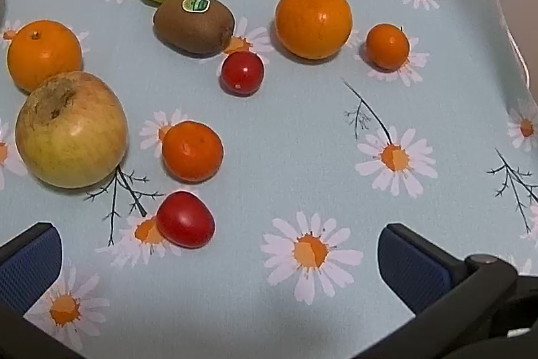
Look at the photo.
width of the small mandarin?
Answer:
1.5 inches
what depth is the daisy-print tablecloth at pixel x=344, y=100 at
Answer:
14.6 inches
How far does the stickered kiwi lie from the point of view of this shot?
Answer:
14.8 inches
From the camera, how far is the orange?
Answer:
13.7 inches
